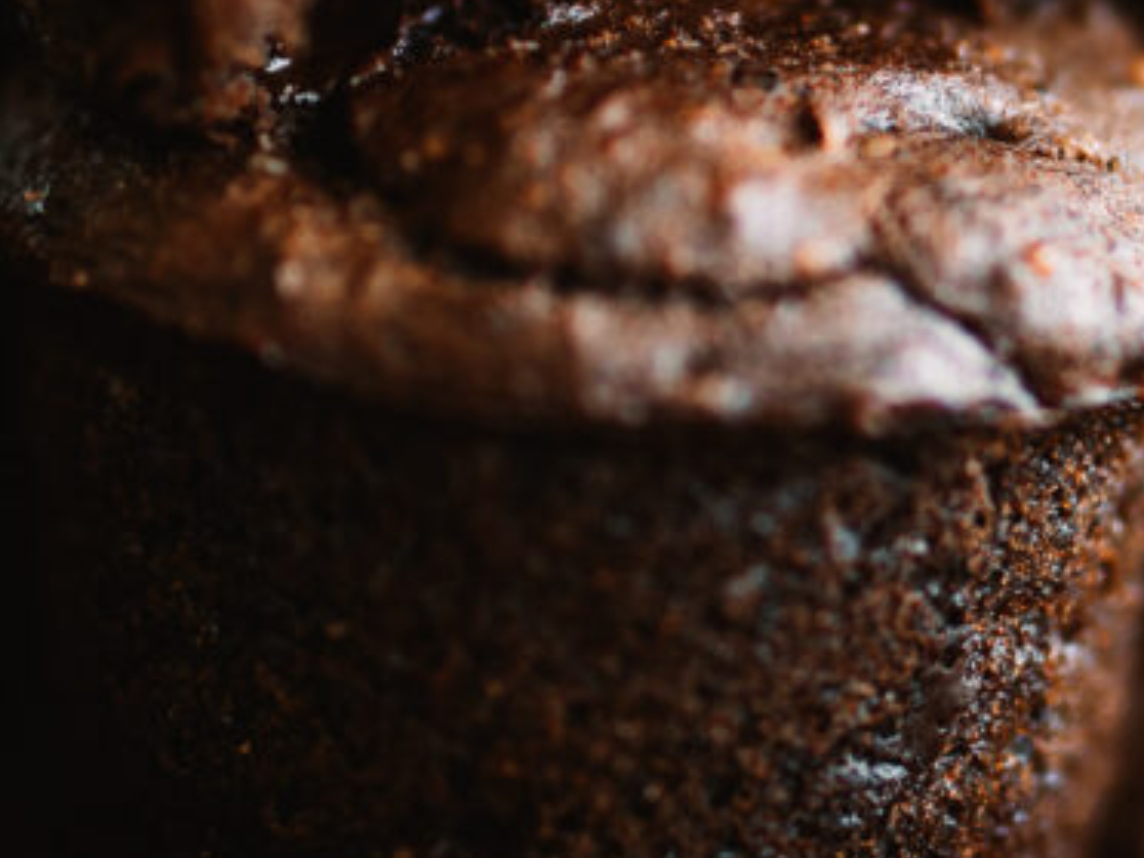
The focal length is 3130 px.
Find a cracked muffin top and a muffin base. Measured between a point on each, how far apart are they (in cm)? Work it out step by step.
Cracked muffin top: at (684, 201), depth ≈ 15.3 cm
Muffin base: at (610, 678), depth ≈ 15.9 cm
Gap across the image ≈ 2.5 cm
Depth gap = 15.9 - 15.3 = 0.6 cm
Distance = √(gap across the image² + depth gap²) = √(2.5² + 0.6²) = 2.6 cm
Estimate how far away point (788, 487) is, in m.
0.157
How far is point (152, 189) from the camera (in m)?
0.159
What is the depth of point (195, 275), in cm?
15.5
